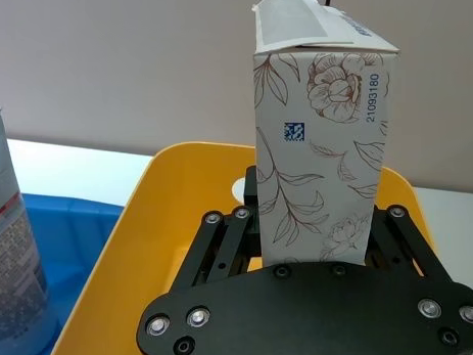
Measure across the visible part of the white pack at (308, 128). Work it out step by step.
True span: about 3.4 cm
Endpoints: (255, 128), (387, 128)
Apparent span = 387 - 255 = 132 px
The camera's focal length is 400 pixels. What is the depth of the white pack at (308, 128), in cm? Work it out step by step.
Depth = focal length * true span / apparent span = 400 * 3.4 / 132 = 10.3 cm
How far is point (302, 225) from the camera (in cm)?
11.8
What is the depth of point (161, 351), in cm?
9.8
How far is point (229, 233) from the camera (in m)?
0.143
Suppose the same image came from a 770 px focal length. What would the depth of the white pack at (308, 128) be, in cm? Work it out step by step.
Depth = focal length * true span / apparent span = 770 * 3.4 / 132 = 19.8 cm
